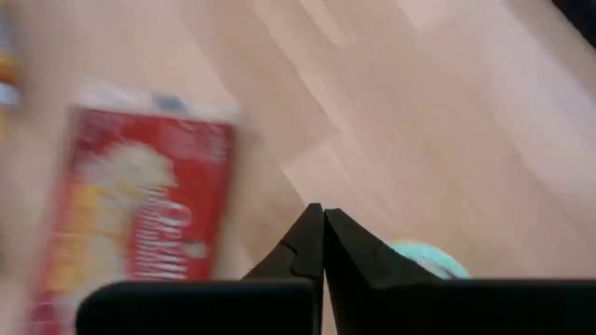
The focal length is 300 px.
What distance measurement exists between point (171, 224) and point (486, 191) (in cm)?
20.4

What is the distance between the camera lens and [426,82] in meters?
0.21

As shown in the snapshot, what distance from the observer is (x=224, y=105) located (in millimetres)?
209

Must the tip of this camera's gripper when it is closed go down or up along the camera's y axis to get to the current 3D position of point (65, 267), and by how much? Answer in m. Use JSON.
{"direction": "down", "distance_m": 0.041}

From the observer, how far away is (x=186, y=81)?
212mm

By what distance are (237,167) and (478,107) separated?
173mm

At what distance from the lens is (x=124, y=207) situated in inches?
7.26

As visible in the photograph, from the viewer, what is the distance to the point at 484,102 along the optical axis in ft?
0.69

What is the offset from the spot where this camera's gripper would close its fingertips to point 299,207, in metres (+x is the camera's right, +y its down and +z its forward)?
(-0.009, 0.008, 0.089)

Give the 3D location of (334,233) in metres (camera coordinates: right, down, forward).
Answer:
(0.010, 0.018, 0.082)

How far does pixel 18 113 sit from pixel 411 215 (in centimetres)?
27.5

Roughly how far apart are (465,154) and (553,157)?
61 millimetres

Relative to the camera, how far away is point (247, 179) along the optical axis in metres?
0.20

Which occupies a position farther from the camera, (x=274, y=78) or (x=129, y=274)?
(x=274, y=78)

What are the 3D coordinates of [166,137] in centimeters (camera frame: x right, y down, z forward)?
(-8.3, -1.8, 19.1)

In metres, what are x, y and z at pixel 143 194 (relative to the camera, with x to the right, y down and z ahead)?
(-0.095, 0.018, 0.186)

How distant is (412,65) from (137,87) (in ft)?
0.64

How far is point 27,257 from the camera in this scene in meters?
0.19

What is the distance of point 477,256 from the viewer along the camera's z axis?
0.19m

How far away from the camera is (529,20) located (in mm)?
222

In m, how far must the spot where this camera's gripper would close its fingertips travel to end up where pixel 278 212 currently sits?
0.09

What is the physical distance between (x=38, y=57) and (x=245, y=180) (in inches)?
6.83

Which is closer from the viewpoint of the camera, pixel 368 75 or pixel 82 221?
pixel 82 221

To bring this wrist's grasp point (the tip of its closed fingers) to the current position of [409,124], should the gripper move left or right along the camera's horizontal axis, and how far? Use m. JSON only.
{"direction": "right", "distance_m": 0.067}
